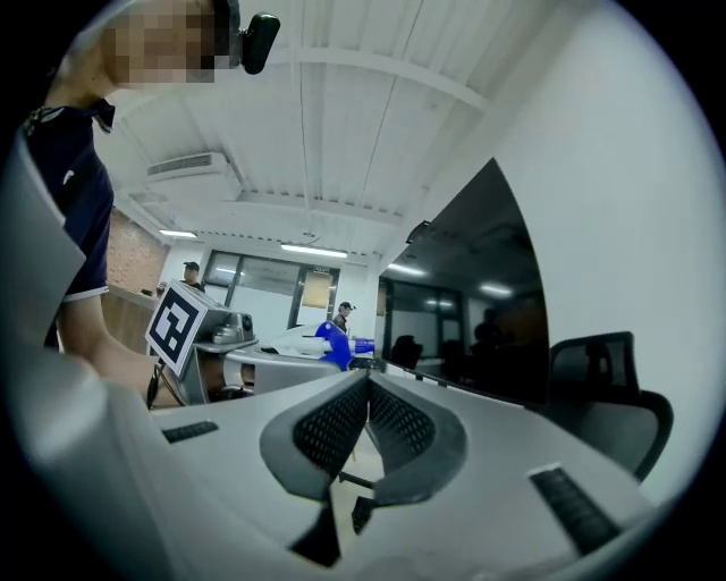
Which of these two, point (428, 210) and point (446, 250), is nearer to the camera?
point (446, 250)

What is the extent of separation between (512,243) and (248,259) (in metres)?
4.770

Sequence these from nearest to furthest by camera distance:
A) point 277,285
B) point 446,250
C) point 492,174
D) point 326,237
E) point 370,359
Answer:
point 492,174 < point 446,250 < point 370,359 < point 326,237 < point 277,285

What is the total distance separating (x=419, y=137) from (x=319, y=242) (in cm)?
275.8

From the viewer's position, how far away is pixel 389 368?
2045mm

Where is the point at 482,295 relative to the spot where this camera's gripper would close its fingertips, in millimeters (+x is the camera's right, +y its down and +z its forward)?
(347, -31, 332)

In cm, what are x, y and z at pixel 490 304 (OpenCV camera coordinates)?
(34.3, 4.6, 40.6)

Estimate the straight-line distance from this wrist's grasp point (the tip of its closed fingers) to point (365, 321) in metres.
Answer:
3.353

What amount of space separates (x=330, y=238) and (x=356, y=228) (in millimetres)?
693

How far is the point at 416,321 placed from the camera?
78.3 cm

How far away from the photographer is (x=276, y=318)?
3715 millimetres

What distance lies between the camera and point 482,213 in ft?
1.516

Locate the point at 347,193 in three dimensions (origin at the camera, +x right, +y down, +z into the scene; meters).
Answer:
(-0.234, -1.287, 2.157)

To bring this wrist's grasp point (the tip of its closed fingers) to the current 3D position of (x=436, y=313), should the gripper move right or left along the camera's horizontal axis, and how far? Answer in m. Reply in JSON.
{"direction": "right", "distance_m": 0.290}

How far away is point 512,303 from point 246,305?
457.8 centimetres

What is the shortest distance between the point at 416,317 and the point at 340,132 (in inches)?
70.93

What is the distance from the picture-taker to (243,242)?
3570 mm

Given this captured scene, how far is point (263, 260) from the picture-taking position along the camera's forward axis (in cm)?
384.6

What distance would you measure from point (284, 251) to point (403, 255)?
366.2 cm

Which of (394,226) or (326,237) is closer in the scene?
(394,226)

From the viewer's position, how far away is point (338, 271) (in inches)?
161.98

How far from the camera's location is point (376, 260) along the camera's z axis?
3.813 meters

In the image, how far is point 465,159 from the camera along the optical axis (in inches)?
43.61

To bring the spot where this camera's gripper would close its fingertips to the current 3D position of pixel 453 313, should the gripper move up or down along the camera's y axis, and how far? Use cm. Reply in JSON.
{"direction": "down", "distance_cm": 3.6}

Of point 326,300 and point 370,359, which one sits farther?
point 326,300

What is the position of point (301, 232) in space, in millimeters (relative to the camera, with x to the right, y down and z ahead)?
(-1268, -1114, 3211)

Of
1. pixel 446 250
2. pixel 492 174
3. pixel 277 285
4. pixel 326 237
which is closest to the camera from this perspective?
pixel 492 174
